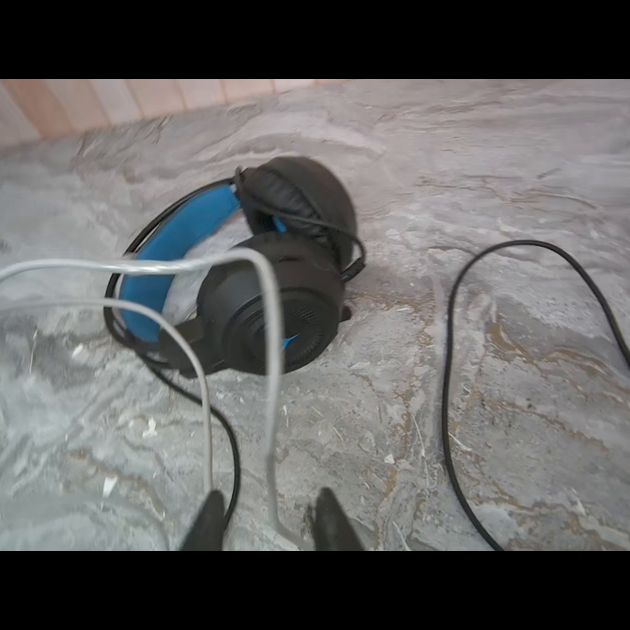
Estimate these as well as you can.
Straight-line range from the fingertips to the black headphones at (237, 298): 0.123m.
